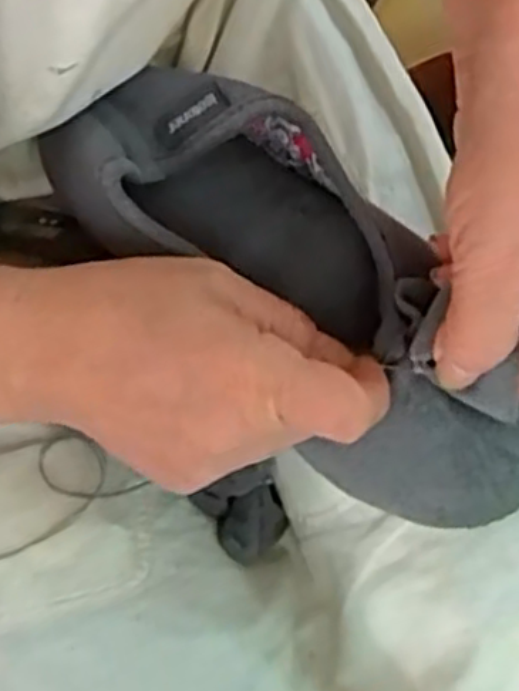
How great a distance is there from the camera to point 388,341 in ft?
1.033

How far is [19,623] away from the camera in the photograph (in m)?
0.334

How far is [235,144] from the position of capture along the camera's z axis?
359mm

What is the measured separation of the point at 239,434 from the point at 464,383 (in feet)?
0.258

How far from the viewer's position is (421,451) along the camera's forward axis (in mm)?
309

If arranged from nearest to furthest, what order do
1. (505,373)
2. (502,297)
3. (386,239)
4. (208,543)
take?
(502,297) < (505,373) < (386,239) < (208,543)

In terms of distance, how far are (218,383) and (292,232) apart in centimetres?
9.7

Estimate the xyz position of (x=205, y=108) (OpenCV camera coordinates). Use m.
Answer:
(-0.020, -0.090, 0.331)

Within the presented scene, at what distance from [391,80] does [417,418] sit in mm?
172

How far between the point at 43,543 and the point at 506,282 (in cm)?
19.8

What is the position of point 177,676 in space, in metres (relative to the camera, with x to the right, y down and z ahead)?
(-0.032, 0.128, 0.331)

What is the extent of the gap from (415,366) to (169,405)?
0.090 meters

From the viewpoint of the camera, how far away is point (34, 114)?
0.305 metres

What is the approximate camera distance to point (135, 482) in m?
0.362

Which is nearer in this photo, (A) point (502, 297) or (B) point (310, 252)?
(A) point (502, 297)

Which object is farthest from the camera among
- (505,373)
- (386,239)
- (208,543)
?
(208,543)

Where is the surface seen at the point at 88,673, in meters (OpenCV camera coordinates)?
(-0.065, 0.126, 0.330)

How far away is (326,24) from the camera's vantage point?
15.86 inches

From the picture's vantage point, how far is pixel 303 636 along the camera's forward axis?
1.314 feet

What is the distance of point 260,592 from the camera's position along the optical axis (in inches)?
15.06

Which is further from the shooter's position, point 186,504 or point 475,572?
point 186,504

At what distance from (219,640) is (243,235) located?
0.534 feet

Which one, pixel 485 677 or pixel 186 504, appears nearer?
pixel 485 677
